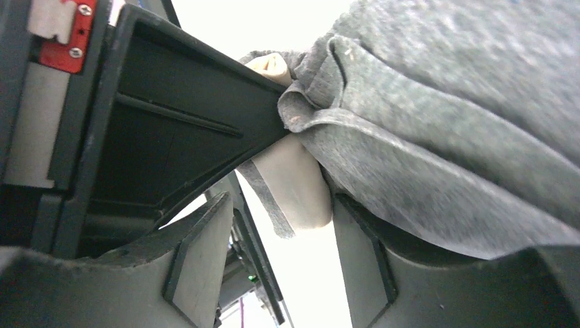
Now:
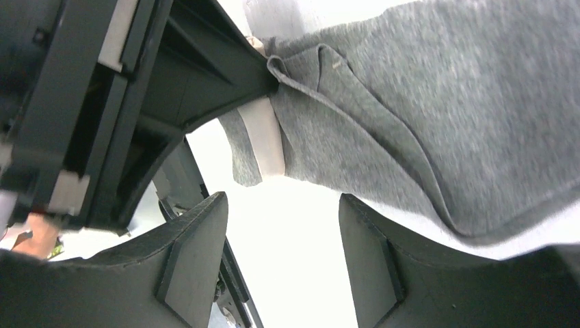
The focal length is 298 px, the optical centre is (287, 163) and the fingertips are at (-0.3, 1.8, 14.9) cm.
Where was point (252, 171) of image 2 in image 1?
[281, 225]
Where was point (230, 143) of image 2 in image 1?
[257, 194]
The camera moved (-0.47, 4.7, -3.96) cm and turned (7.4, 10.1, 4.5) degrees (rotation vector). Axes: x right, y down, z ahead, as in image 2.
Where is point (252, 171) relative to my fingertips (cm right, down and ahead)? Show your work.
In image 1: (281, 225)
Lens distortion: small
Without the rotation = (281, 225) rotated by (-7.4, -10.1, -4.5) degrees = (233, 271)
Disparity in y = 271 - 171 = 100 px
Pixels from centre = 271 - 163 = 108 px
Depth = (focal length × move down - pixels from centre × move ahead) / disparity = (298 × 4.7 - 108 × (-3.96)) / 100 = (1400.6 - (-427.68)) / 100 = 1828.28 / 100 = 18.3 cm
Right of the camera = (x - centre x) × depth / focal length = (252 - 287) × 18.3 / 298 = -2.1 cm
Down from the camera = (y - centre y) × depth / focal length = (171 - 163) × 18.3 / 298 = 0.5 cm
Offset = (right, down, depth) - fingertips = (-2.1, 0.5, 18.3) - (-0.3, 1.8, 14.9) = (-1.8, -1.3, 3.4) cm
Would the fingertips close on that exact spot? no
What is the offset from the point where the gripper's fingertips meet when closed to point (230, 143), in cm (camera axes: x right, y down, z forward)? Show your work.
In image 1: (257, 194)
Lens distortion: small
Without the rotation = (257, 194) rotated by (-7.4, -10.1, -4.5) degrees = (205, 240)
Disparity in y = 240 - 143 = 97 px
Pixels from centre = 240 - 163 = 77 px
Depth = (focal length × move down - pixels from centre × move ahead) / disparity = (298 × 4.7 - 77 × (-3.96)) / 97 = (1400.6 - (-304.92)) / 97 = 1705.52 / 97 = 17.6 cm
Right of the camera = (x - centre x) × depth / focal length = (230 - 287) × 17.6 / 298 = -3.4 cm
Down from the camera = (y - centre y) × depth / focal length = (143 - 163) × 17.6 / 298 = -1.2 cm
Offset = (right, down, depth) - fingertips = (-3.4, -1.2, 17.6) - (-0.3, 1.8, 14.9) = (-3.1, -3.0, 2.7) cm
Would the fingertips close on that exact spot? no
